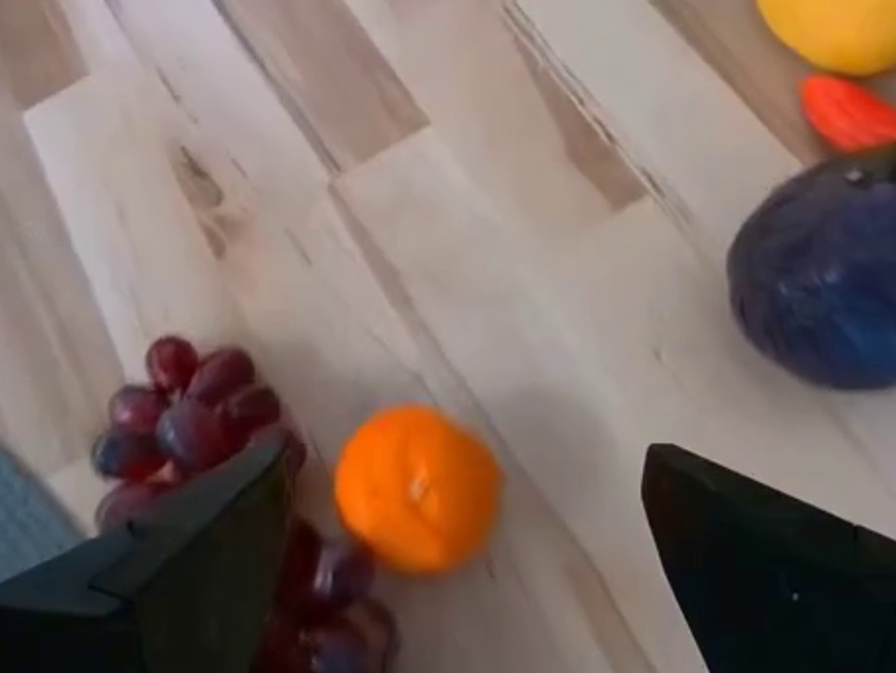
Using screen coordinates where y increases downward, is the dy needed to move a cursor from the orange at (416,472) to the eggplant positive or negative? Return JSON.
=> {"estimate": "negative"}
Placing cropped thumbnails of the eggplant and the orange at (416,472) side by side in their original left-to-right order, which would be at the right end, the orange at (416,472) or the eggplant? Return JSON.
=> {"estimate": "the eggplant"}
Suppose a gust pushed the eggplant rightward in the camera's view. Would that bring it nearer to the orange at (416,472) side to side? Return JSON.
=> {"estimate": "no"}
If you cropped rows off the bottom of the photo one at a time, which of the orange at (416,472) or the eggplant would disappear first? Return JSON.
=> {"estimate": "the orange"}
